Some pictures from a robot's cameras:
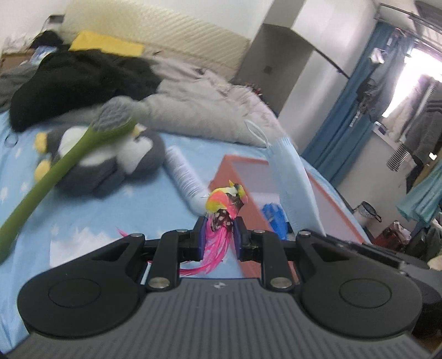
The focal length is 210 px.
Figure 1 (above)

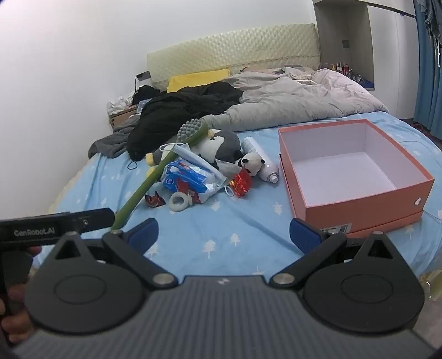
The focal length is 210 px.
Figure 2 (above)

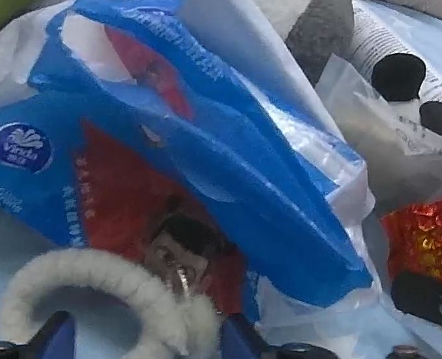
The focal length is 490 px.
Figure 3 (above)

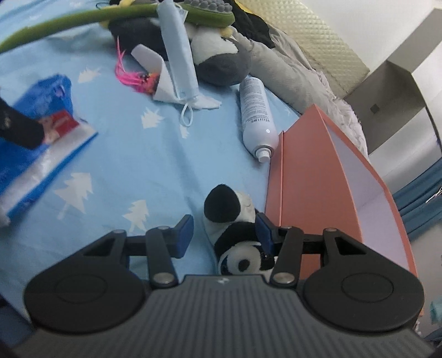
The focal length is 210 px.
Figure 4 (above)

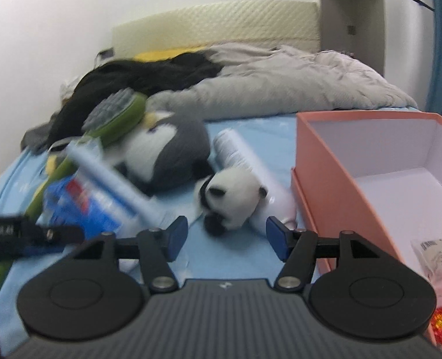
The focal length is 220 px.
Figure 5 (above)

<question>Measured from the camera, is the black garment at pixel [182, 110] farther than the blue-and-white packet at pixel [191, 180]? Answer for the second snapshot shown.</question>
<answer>Yes.</answer>
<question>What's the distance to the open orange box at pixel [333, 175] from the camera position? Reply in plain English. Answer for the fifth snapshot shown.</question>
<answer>Maybe 16.7 cm.</answer>
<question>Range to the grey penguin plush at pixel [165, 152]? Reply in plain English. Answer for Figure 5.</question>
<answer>About 30.4 cm from the camera.</answer>
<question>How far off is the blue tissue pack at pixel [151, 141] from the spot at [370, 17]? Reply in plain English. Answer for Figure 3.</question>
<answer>Around 28.0 cm, point to point.</answer>
